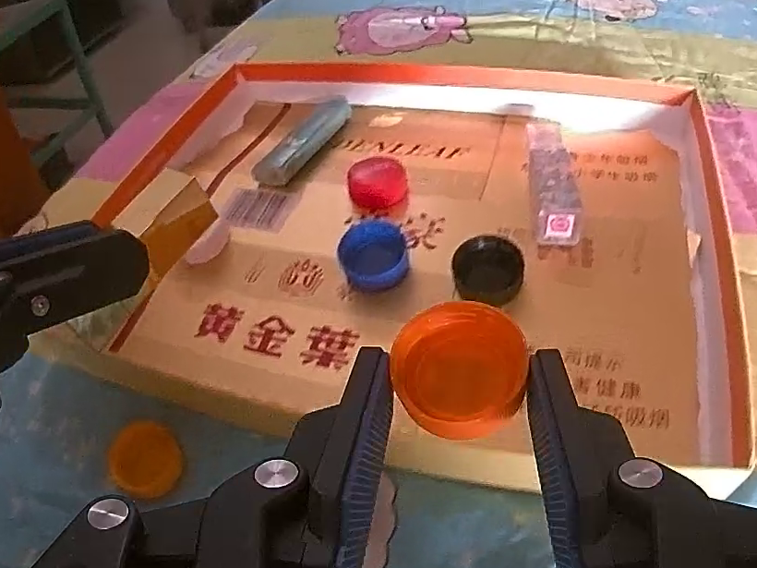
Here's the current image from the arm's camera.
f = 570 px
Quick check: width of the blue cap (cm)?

I'd put it at 3.0 cm.

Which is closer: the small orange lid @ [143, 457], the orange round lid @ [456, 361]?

The orange round lid sits closer.

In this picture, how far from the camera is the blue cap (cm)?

It's roughly 24.3 cm from the lens.

